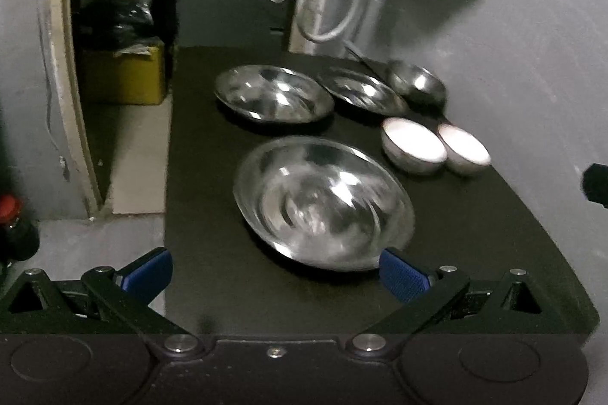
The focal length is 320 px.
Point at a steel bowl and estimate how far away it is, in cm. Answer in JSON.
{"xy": [316, 199], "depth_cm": 30.5}
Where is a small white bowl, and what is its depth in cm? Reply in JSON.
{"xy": [428, 157], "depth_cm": 37.8}
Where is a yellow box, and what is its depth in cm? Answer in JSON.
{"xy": [127, 77], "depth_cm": 160.2}
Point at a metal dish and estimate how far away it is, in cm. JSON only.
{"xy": [358, 89], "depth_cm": 53.5}
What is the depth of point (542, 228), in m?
0.341
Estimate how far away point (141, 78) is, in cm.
163.0
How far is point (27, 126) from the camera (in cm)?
80.9
